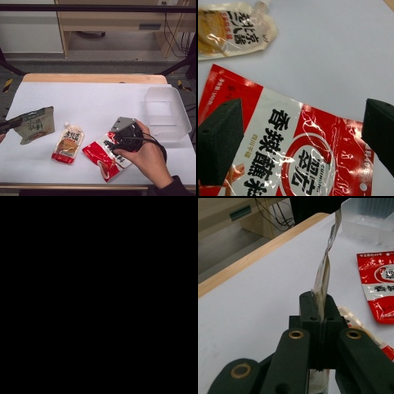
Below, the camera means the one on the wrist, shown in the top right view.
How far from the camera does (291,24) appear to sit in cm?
29.1

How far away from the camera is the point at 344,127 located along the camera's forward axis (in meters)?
0.24

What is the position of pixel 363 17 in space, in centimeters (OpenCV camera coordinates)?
(13.0, -15.6, 34.9)

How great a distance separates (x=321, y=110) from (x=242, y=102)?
0.347 feet

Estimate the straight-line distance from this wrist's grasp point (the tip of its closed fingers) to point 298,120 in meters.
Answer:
0.12

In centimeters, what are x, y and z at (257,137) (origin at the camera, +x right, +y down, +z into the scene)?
(-4.4, 4.4, 19.7)

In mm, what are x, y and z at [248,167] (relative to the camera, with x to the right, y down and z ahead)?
(-50, 73, 183)

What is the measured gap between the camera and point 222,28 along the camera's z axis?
231mm

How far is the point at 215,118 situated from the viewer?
0.241 feet

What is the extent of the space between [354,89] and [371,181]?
13.0 centimetres

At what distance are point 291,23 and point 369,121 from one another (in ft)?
0.80

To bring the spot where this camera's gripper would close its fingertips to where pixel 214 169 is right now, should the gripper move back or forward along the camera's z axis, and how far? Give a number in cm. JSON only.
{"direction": "back", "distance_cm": 4.6}

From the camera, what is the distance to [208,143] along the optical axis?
0.06 metres

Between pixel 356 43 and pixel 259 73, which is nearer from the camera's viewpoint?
pixel 259 73

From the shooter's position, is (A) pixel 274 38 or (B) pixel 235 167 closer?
(B) pixel 235 167

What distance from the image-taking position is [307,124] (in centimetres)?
23.0

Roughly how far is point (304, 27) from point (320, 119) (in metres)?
0.16

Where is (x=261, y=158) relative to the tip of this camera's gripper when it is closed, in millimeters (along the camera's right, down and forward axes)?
(-42, 58, 80)

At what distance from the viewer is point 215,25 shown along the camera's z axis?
8.98 inches

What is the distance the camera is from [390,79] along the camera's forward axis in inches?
12.07

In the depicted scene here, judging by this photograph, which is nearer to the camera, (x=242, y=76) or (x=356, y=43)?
(x=242, y=76)

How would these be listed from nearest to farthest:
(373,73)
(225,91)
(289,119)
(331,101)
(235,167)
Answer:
(235,167) < (225,91) < (289,119) < (331,101) < (373,73)

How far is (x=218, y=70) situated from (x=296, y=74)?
0.345ft

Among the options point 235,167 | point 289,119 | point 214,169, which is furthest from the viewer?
point 289,119

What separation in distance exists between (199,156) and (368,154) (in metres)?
0.21

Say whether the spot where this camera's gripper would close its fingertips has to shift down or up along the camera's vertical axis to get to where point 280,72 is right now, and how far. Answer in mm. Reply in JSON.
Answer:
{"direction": "up", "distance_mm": 45}

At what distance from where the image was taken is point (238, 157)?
7.07 inches
